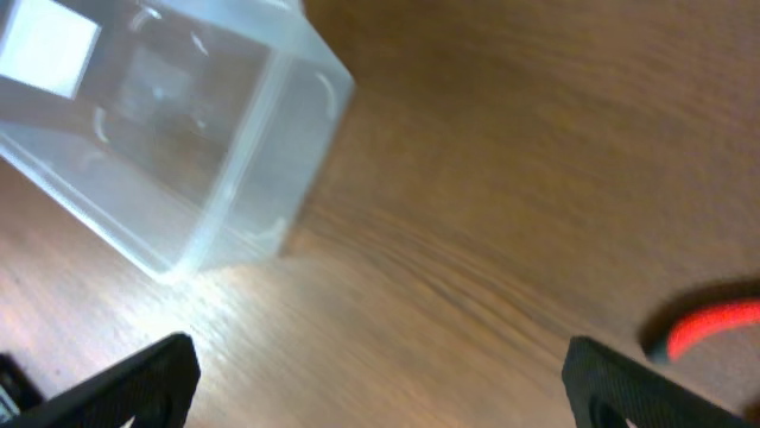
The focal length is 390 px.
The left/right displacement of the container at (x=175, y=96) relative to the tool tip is 8 in to the left.
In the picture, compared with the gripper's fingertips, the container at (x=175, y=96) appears higher.
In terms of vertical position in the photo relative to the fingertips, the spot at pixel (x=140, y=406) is further down.
